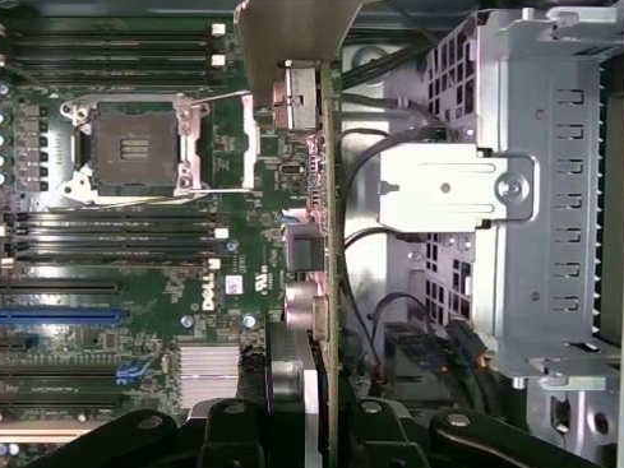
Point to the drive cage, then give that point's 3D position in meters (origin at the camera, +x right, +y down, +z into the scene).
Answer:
(544, 186), at (0.127, -0.026, 0.284)

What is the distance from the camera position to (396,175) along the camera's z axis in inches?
10.81

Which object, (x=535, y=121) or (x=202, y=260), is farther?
(x=202, y=260)

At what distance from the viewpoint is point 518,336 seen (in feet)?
0.944

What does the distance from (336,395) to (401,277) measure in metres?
0.272

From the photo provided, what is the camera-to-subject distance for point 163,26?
1.089ft

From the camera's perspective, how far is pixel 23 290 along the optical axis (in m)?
0.336

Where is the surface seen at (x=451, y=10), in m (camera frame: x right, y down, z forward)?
(0.093, -0.150, 0.337)

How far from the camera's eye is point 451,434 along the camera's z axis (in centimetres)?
10.1

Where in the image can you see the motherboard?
(121, 236)

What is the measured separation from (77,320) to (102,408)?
0.066 meters

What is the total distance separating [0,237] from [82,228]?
57 mm

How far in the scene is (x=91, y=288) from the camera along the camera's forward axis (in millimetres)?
340

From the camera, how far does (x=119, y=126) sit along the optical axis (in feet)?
1.096

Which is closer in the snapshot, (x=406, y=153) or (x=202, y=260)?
(x=406, y=153)

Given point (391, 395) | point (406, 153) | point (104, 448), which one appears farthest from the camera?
point (391, 395)

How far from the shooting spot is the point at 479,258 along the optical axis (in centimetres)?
28.6

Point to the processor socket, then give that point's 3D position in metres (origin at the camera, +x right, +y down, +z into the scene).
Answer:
[134, 148], at (-0.122, -0.059, 0.336)

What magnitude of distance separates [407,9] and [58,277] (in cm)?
30.1

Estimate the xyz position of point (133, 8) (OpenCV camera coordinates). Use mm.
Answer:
(-120, -152, 324)
